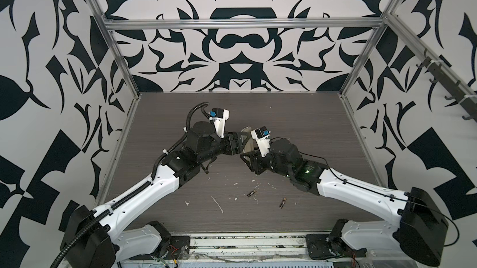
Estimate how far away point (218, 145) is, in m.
0.649
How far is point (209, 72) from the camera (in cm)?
117.0
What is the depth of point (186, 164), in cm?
55.5
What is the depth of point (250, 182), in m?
0.902
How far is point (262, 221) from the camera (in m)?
0.813
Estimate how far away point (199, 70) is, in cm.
115.7
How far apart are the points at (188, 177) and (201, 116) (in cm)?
18.5
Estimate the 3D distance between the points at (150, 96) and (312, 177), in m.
0.971
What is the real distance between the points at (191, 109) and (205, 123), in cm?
7.9
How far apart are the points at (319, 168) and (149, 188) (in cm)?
43.3
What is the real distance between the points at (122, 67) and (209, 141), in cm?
77.0
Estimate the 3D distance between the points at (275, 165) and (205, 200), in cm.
35.1
